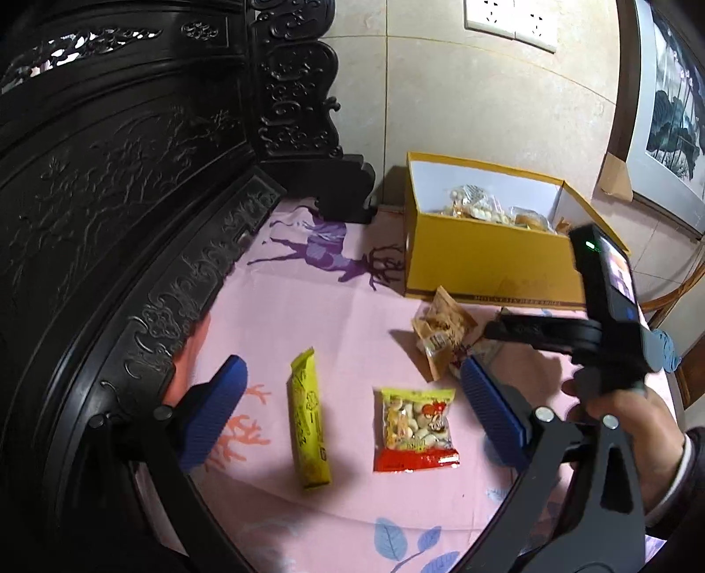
closer to camera: the pink cloth at (x=309, y=309) or the red-edged bag at (x=413, y=429)?
=> the red-edged bag
closer to camera: the yellow box at (x=488, y=260) or the tiled wall at (x=484, y=110)?
=> the yellow box
closer to camera: the yellow bar at (x=309, y=418) or the point at (x=563, y=245)?
=> the yellow bar at (x=309, y=418)
